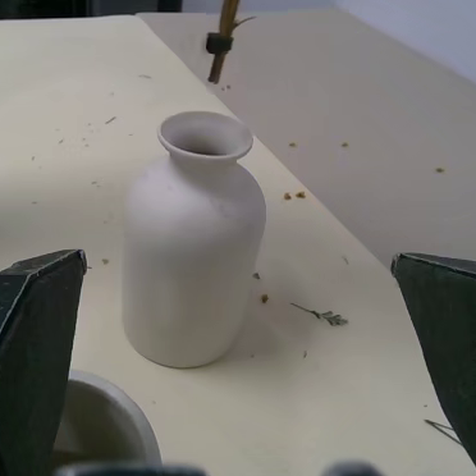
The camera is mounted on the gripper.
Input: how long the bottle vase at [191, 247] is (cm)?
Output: Approx. 14.4 cm
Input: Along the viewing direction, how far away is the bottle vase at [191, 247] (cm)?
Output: Approx. 24.5 cm
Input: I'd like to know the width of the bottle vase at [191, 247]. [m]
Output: Approx. 0.071 m
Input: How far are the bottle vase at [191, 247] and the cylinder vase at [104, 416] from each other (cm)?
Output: Approx. 10.8 cm
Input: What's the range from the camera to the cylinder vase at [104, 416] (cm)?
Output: Approx. 15.0 cm
